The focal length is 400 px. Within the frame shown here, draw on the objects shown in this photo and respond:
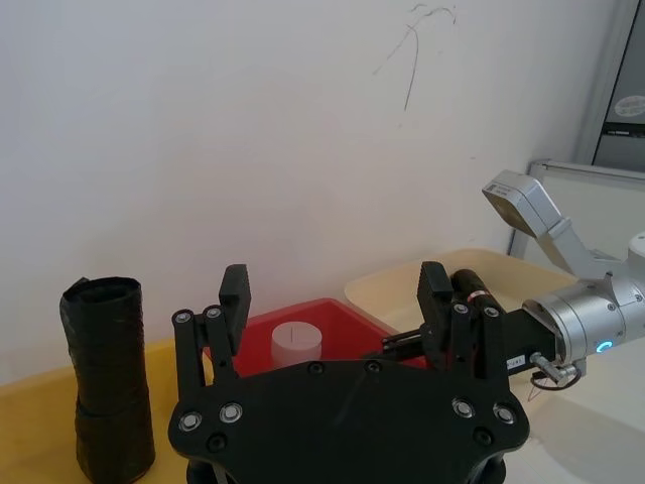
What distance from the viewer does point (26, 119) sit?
30.0 centimetres

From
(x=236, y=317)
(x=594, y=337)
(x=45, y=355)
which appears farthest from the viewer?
(x=45, y=355)

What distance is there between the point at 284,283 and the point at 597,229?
66.4 centimetres

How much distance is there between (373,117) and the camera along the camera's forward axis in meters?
0.546

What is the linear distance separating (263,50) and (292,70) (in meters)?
0.042

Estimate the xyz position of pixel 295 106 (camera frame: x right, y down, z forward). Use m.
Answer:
(-0.030, -0.160, 0.463)

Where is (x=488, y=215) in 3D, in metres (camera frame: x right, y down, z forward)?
(0.345, -0.058, 0.819)

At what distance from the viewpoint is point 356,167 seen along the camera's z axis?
565mm

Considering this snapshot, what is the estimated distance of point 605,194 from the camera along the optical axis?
0.770 meters

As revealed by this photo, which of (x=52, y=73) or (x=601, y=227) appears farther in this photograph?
(x=601, y=227)

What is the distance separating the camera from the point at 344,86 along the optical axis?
495 millimetres

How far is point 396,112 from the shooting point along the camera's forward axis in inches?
22.39

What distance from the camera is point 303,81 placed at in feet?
1.499

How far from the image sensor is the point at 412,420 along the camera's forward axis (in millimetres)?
107

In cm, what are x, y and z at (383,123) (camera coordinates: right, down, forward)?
(8.8, -17.0, 56.2)

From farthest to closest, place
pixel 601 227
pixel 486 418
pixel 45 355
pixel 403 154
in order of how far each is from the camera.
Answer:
pixel 601 227 → pixel 403 154 → pixel 45 355 → pixel 486 418

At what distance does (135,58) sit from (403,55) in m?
0.351

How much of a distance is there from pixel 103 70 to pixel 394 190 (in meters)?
0.428

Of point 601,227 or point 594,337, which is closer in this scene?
point 594,337

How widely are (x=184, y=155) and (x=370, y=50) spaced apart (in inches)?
10.87

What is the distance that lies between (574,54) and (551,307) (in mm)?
776

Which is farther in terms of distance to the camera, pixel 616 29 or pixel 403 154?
pixel 616 29

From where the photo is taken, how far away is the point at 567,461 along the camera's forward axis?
1.346 ft
